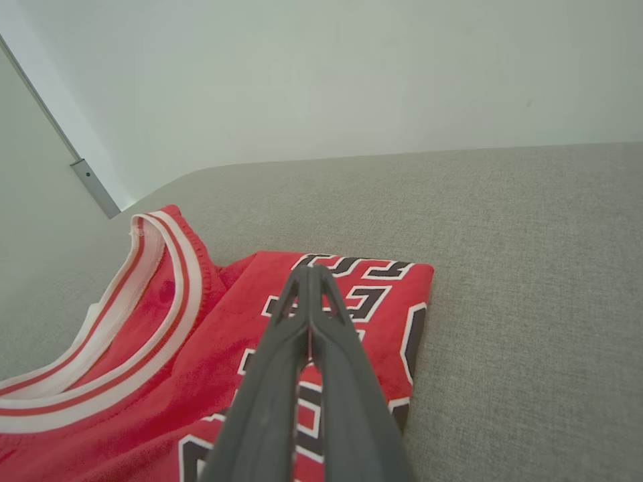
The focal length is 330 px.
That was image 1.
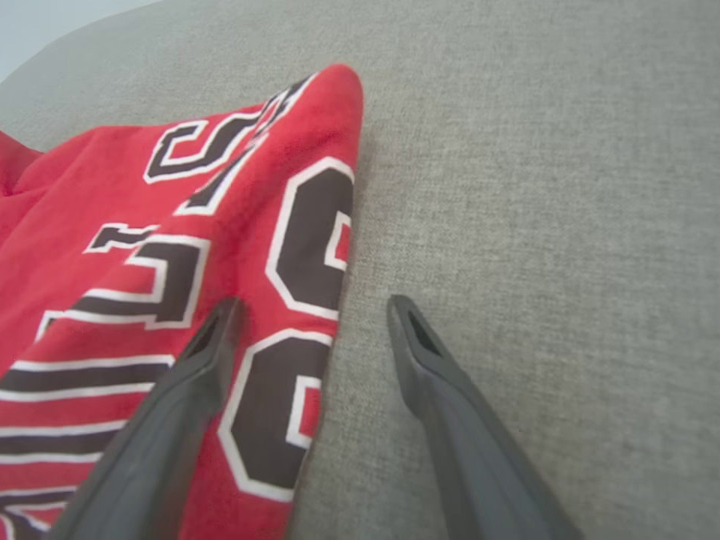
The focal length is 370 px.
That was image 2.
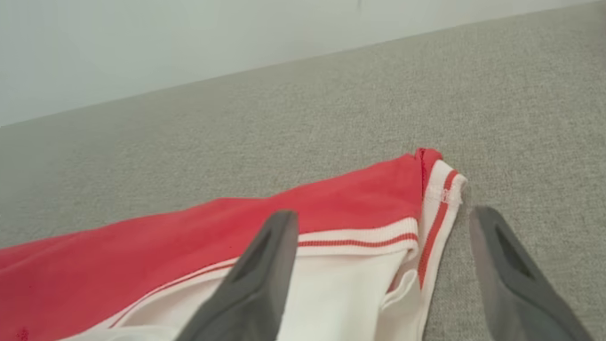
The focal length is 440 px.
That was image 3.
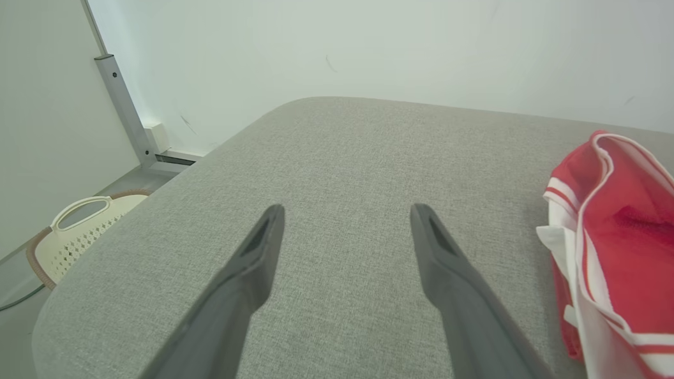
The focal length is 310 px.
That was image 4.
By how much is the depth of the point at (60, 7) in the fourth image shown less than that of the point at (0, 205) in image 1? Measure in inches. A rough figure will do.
7 inches

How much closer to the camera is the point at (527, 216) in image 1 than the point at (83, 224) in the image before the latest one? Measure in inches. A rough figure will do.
2 inches

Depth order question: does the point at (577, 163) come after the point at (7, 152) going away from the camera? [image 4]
nope

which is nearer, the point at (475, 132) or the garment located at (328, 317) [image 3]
the garment located at (328, 317)

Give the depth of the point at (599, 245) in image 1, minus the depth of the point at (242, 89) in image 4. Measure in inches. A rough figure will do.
-24 inches

